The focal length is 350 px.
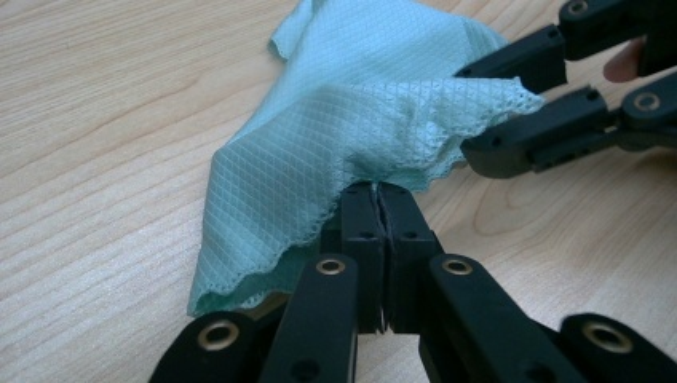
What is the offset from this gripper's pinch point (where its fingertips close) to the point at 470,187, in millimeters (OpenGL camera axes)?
(47, 8, -38)

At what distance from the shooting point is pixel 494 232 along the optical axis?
0.142 meters

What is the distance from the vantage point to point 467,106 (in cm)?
9.1

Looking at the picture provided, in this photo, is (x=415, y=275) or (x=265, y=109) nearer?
(x=415, y=275)

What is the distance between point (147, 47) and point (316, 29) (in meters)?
0.082

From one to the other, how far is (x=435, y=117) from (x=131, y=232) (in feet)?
0.363

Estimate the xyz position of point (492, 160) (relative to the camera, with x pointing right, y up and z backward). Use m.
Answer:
(0.048, 0.009, -0.107)

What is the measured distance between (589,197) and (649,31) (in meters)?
0.074

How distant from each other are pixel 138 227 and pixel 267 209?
0.059 meters

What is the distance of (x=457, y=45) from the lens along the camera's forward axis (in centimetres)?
17.3

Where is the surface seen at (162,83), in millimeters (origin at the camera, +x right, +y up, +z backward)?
(-79, 48, -155)

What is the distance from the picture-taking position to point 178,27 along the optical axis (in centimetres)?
17.2

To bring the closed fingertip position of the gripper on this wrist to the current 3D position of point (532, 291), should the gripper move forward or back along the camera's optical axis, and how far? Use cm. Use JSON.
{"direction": "forward", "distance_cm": 2.1}

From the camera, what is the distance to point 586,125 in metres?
0.095

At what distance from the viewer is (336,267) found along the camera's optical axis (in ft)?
0.236

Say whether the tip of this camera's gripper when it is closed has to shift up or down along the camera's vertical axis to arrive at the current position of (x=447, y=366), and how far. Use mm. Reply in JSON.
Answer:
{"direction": "down", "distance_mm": 25}

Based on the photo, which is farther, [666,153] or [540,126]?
[666,153]

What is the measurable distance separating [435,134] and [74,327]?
0.125 m

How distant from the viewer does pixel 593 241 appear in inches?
5.77

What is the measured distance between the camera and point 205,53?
0.167 m

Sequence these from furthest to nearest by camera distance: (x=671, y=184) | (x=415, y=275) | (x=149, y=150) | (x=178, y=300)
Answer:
(x=671, y=184) → (x=149, y=150) → (x=178, y=300) → (x=415, y=275)

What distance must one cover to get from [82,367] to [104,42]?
0.141 meters

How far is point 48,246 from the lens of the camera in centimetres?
11.8

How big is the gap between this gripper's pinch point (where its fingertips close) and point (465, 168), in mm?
65

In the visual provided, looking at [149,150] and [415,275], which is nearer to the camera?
[415,275]

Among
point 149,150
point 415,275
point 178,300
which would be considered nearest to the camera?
point 415,275

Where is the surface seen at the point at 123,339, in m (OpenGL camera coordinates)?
(-0.068, -0.047, -0.109)
